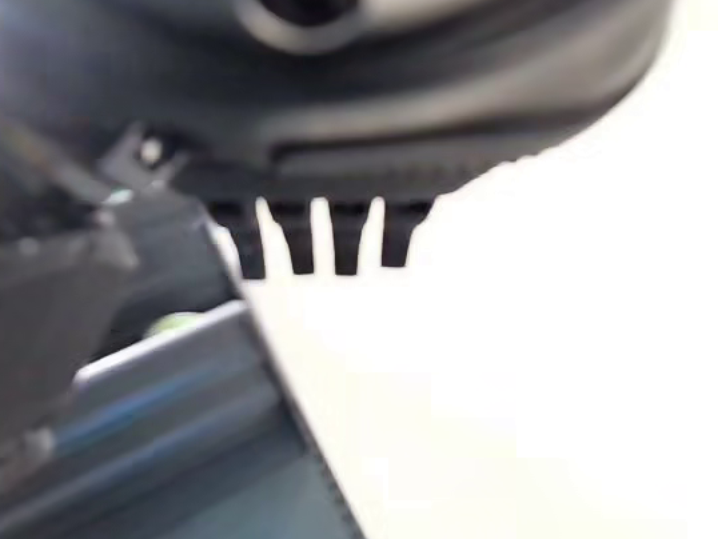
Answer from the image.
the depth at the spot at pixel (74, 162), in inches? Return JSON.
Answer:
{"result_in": 2}
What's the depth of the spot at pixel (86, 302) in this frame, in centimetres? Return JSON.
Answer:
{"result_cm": 7}
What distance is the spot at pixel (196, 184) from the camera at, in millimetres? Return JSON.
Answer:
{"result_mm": 67}
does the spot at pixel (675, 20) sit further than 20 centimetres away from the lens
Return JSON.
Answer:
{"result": true}
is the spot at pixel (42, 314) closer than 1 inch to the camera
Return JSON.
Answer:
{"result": false}
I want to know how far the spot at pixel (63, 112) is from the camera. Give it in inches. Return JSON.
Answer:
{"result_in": 2}
